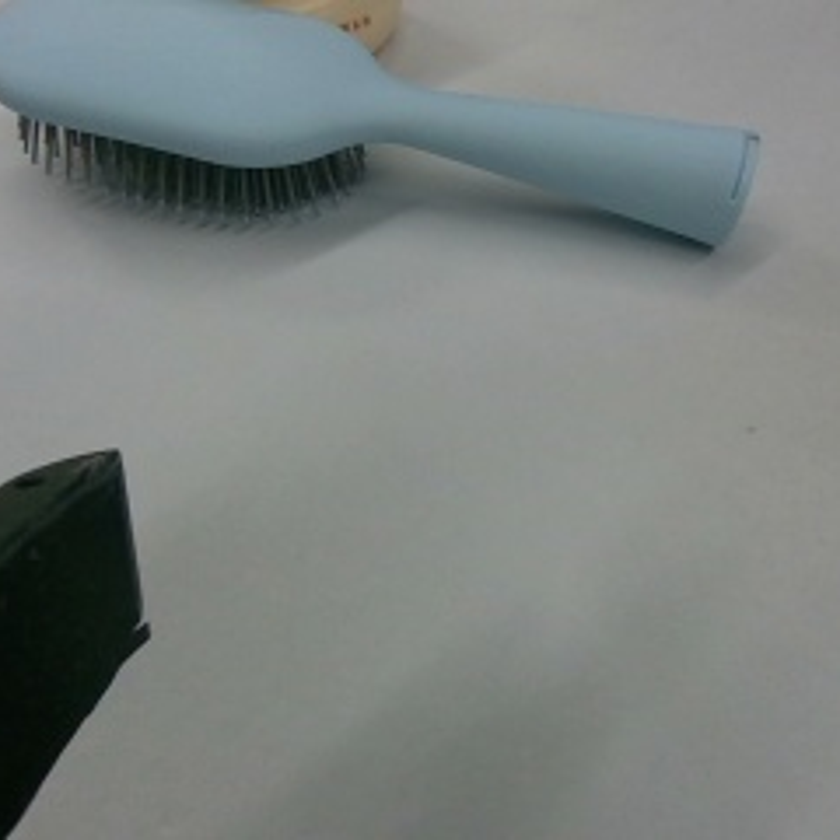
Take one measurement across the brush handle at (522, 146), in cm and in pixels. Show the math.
Real span: about 10.2 cm
Endpoints: (378, 117), (746, 191)
Span in the image = sqrt((746 - 378)^2 + (191 - 117)^2) = 375 px
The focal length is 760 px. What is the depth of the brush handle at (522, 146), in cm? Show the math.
Depth = focal length * real span / span in the image = 760 * 10.2 / 375 = 20.7 cm
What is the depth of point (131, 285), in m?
0.214
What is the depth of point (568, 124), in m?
0.206
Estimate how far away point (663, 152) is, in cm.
20.2
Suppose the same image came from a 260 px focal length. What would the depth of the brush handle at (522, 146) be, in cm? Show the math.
Depth = focal length * real span / span in the image = 260 * 10.2 / 375 = 7.1 cm
